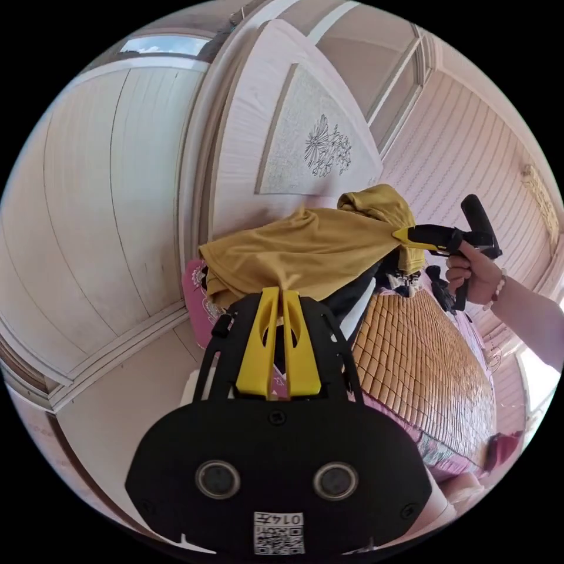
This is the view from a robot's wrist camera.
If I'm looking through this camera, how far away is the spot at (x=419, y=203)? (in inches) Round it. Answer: 45
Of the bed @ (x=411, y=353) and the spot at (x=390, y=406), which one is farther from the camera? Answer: bed @ (x=411, y=353)
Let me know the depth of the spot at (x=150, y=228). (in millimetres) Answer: 333
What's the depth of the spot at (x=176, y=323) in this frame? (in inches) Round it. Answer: 25
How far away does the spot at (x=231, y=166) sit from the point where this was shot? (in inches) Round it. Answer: 10
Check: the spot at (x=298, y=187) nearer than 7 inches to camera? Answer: No
